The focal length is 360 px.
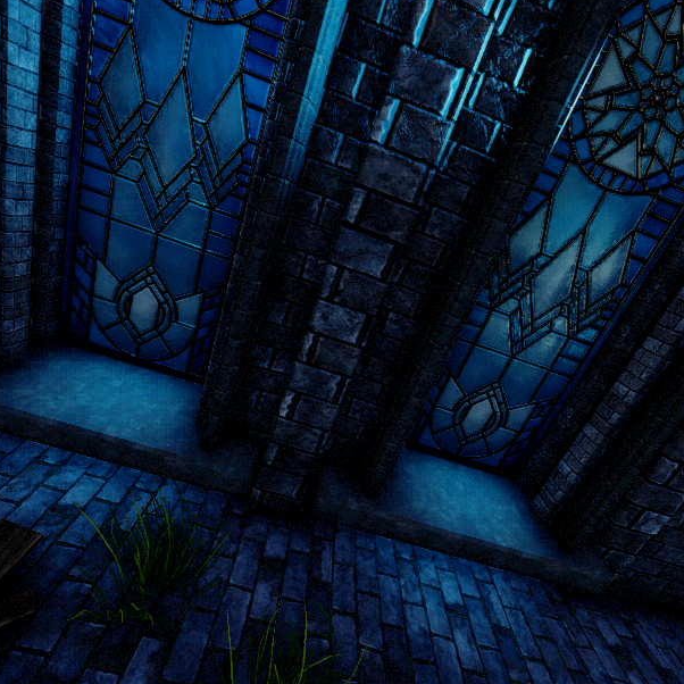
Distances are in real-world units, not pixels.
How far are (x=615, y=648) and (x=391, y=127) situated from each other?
439cm

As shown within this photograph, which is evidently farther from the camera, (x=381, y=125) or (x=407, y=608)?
(x=407, y=608)

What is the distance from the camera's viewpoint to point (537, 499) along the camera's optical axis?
126 inches

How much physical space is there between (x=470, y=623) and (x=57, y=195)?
14.4 ft

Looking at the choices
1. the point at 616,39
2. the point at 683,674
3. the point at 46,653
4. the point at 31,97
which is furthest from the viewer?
the point at 683,674

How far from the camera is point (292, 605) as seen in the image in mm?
2449

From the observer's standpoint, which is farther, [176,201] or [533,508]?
[533,508]

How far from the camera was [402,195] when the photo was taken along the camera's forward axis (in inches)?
87.1

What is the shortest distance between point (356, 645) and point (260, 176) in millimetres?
3039

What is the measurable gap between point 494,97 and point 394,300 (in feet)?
4.21

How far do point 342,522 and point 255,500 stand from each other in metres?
0.81

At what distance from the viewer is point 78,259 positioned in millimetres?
2813

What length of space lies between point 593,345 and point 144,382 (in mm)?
3735

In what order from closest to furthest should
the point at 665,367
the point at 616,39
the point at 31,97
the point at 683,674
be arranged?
the point at 31,97 → the point at 616,39 → the point at 665,367 → the point at 683,674

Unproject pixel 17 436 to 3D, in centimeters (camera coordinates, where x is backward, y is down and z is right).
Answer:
(-291, 77, -262)

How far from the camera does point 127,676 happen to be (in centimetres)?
185

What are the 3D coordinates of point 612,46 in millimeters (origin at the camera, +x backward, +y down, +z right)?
(-2339, -1867, 1712)

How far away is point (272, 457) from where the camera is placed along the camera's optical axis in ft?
9.45

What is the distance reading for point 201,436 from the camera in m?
2.61

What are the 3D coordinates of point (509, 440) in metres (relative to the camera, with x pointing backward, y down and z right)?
(-3.36, 0.91, 1.55)

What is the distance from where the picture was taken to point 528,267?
9.24ft

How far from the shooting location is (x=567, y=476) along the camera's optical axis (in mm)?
2989
